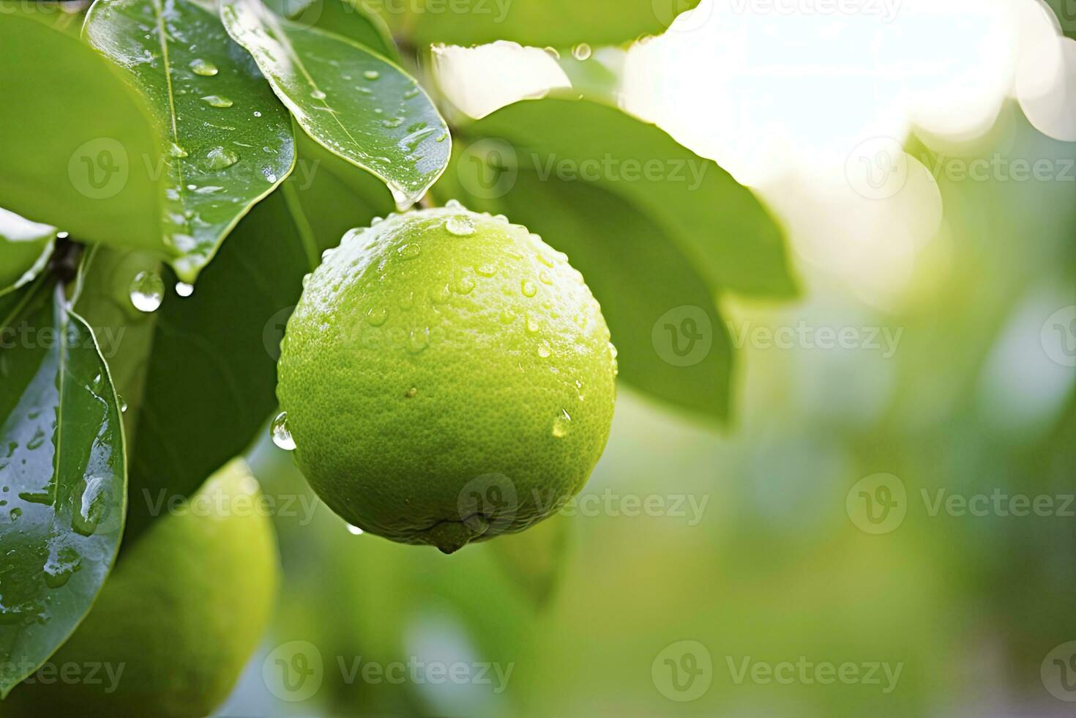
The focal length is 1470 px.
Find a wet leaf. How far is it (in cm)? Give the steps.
Pixel: (639, 183)
Opposite edges: (491, 115), (787, 261)
Size in the image = sqrt((787 - 491)**2 + (261 - 115)**2) = 330 px
True size ~ 6.6 cm
Distance = focal length * true size / size in the image = 1470 * 6.6 / 330 = 29.4 cm
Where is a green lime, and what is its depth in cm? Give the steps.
Pixel: (444, 376)
Opposite edges: (386, 218), (503, 532)
Size in the image = sqrt((503 - 386)**2 + (532 - 218)**2) = 335 px
True size ~ 5.0 cm
Distance = focal length * true size / size in the image = 1470 * 5.0 / 335 = 21.9 cm
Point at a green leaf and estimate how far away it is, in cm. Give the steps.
Pixel: (215, 335)
Opposite edges: (128, 541), (318, 164)
Size in the image = sqrt((318 - 128)**2 + (541 - 164)**2) = 422 px
True size ~ 7.5 cm
Distance = focal length * true size / size in the image = 1470 * 7.5 / 422 = 26.1 cm
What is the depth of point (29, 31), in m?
0.207
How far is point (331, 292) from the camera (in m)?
0.223
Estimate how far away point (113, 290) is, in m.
0.258
